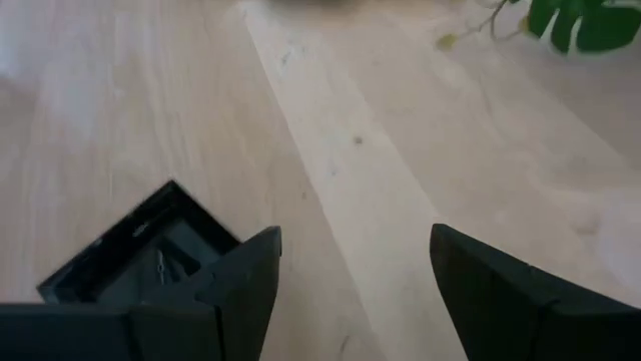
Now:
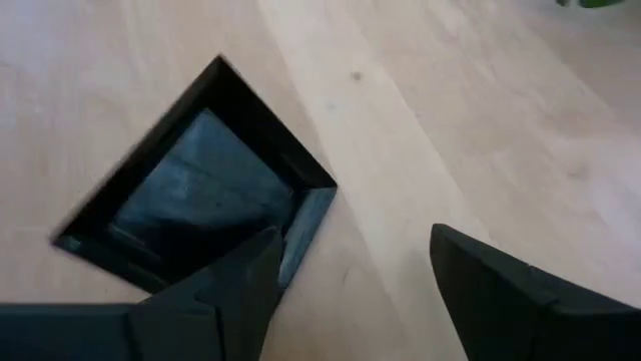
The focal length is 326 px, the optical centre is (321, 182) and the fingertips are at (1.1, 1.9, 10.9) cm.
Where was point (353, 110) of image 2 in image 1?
[354, 175]
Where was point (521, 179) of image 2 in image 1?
[525, 240]
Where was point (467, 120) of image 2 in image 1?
[468, 180]
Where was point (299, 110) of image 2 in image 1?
[303, 179]
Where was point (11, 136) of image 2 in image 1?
[55, 214]
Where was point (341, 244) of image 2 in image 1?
[341, 314]
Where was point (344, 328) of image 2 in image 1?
out of view
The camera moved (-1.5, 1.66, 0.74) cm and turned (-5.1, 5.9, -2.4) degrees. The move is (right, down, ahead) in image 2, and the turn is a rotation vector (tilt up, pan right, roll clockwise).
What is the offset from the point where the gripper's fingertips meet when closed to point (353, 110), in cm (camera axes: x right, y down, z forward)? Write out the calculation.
Same point in image 1: (354, 175)
Lens distortion: small
With the camera's turn undone = (354, 175) rotated by (5.1, -5.9, 2.4) degrees = (321, 147)
Parallax in y = 147 - 110 = 37 px
Pixels from centre = 147 - 182 = -35 px
Depth = (focal length * move down - pixels from centre * move ahead) / parallax = (326 * 1.66 - (-35) * 0.74) / 37 = (541.16 - (-25.9)) / 37 = 567.06 / 37 = 15.3 cm
Right of the camera = (x - centre x) * depth / focal length = (353 - 321) * 15.3 / 326 = 1.5 cm
Down from the camera = (y - centre y) * depth / focal length = (110 - 182) * 15.3 / 326 = -3.4 cm
Offset = (right, down, depth) - fingertips = (1.5, -3.4, 15.3) - (1.1, 1.9, 10.9) = (0.4, -5.3, 4.4) cm
Would the fingertips close on that exact spot? no
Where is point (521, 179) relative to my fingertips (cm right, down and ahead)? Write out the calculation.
Same point in image 1: (525, 240)
Lens distortion: small
With the camera's turn undone = (525, 240) rotated by (5.1, -5.9, 2.4) degrees = (477, 215)
Parallax in x = 477 - 521 = -44 px
Pixels from centre = 477 - 321 = 156 px
Depth = (focal length * move right - pixels from centre * move ahead) / parallax = (326 * (-1.5) - 156 * 0.74) / (-44) = (-489 - 115.44) / (-44) = -604.44 / (-44) = 13.7 cm
Right of the camera = (x - centre x) * depth / focal length = (521 - 321) * 13.7 / 326 = 8.4 cm
Down from the camera = (y - centre y) * depth / focal length = (179 - 182) * 13.7 / 326 = -0.1 cm
Offset = (right, down, depth) - fingertips = (8.4, -0.1, 13.7) - (1.1, 1.9, 10.9) = (7.3, -2.0, 2.8) cm
Would the fingertips close on that exact spot? no
